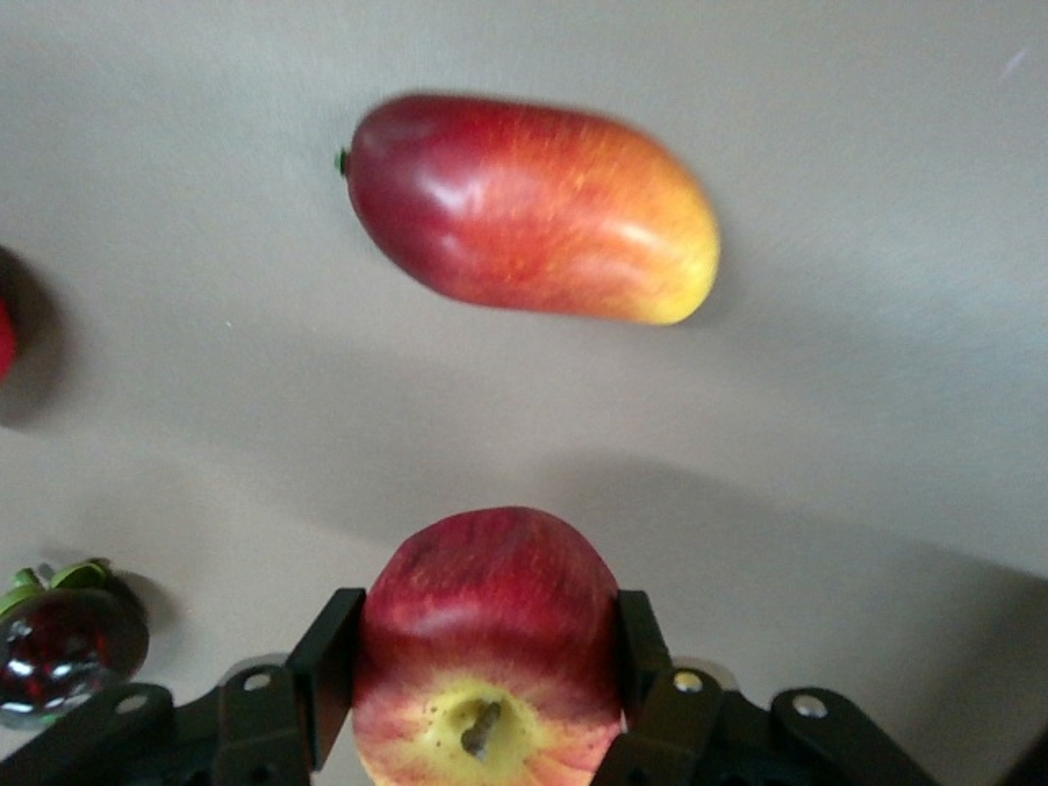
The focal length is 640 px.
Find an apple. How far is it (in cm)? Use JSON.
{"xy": [485, 686], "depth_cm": 13.4}
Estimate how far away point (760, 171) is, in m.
0.22
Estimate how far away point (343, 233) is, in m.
0.24
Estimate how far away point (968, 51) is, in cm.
20.4
